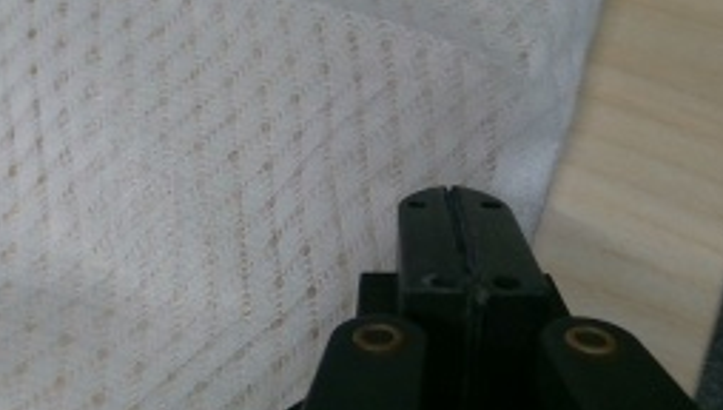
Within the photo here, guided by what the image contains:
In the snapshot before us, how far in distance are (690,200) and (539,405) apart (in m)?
0.07

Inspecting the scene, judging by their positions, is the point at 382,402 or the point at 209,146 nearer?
the point at 382,402

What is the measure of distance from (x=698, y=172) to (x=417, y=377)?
0.289ft

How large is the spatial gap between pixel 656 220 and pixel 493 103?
0.146 feet

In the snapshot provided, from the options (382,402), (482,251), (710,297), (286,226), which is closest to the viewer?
(382,402)

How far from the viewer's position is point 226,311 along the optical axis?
0.14 m

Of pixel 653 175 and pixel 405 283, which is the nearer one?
pixel 405 283

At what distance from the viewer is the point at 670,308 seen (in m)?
0.12

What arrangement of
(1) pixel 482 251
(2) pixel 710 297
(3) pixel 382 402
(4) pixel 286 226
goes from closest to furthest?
(3) pixel 382 402 → (1) pixel 482 251 → (2) pixel 710 297 → (4) pixel 286 226

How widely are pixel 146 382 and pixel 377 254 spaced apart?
0.06 m

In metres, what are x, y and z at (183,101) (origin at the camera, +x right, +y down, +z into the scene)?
(-0.042, -0.025, 0.147)

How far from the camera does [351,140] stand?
0.14 metres

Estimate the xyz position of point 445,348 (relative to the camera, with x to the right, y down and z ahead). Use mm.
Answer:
(10, 17, 75)

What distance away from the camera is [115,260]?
0.471 feet

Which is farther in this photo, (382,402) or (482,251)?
(482,251)

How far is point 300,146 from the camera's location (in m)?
0.14

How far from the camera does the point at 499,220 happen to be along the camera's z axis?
0.09m

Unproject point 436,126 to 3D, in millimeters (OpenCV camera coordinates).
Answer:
(18, -18, 144)

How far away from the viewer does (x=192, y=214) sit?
5.61 inches

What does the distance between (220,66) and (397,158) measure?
4.8 centimetres

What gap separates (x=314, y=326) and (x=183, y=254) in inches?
1.54

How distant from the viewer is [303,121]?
0.473ft

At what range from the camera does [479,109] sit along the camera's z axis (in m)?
0.14
